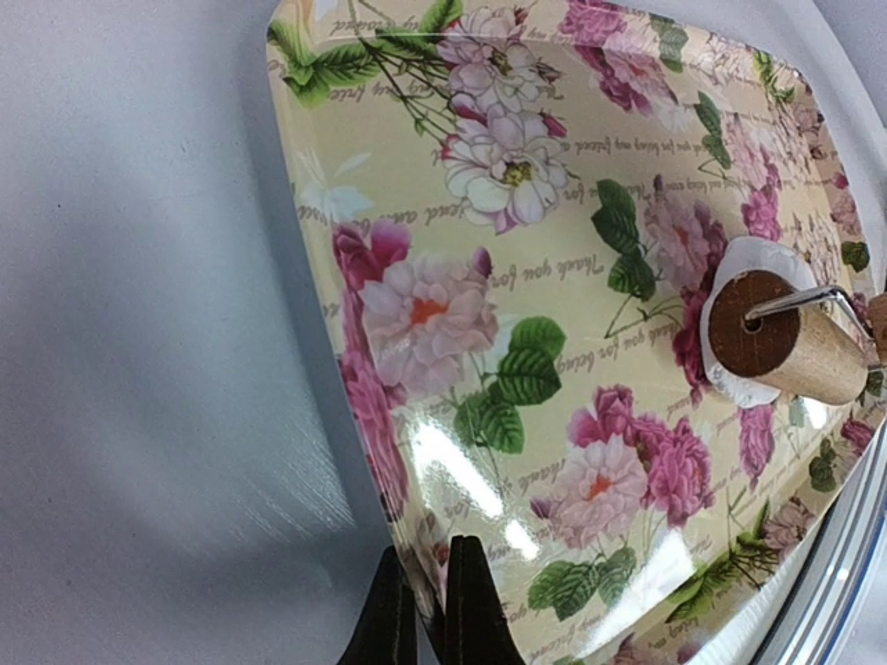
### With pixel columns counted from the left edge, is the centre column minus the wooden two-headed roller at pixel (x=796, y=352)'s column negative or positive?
negative

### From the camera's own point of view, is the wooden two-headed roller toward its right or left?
right

